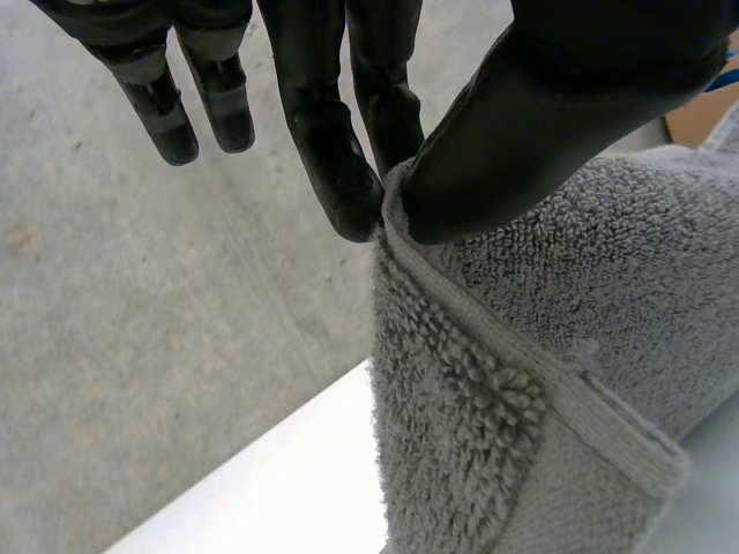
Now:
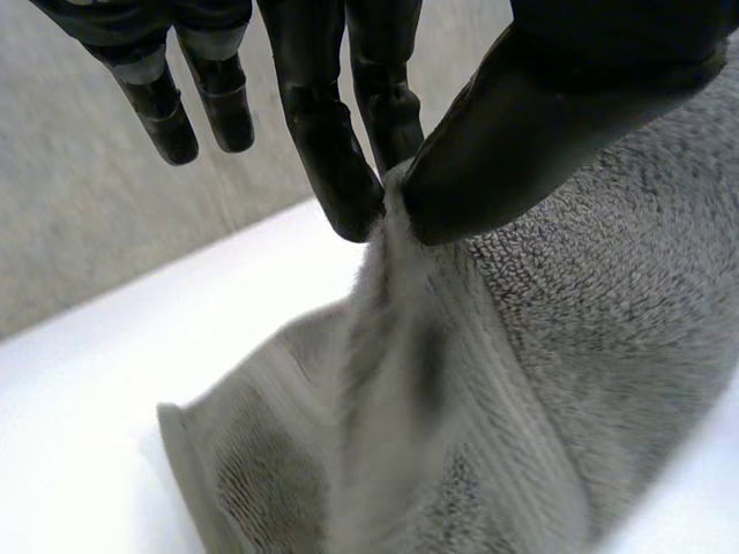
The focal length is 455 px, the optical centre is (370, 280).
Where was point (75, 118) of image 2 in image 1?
[187, 319]
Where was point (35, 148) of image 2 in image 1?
[159, 350]
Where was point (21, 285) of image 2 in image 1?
[153, 470]
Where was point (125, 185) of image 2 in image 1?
[229, 365]
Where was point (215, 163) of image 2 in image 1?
[301, 329]
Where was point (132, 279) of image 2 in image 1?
[241, 448]
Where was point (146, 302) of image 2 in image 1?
[255, 475]
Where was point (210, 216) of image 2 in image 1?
[302, 376]
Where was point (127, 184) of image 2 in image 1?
[230, 363]
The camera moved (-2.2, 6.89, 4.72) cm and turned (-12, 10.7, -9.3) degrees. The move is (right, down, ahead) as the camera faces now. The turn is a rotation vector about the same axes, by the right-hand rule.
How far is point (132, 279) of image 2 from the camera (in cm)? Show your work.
Same point in image 1: (241, 448)
Lens distortion: small
Without the rotation = (241, 448) rotated by (12, -10.7, 9.3) degrees = (133, 325)
Parallax in y = 325 − 279 = 46 px
Pixels from centre = 325 − 280 = 45 px
Depth = (focal length × move down − pixels from centre × move ahead) / parallax = (455 × 6.89 − 45 × 4.72) / 46 = (3134.95 − 212.4) / 46 = 2922.55 / 46 = 63.5 cm
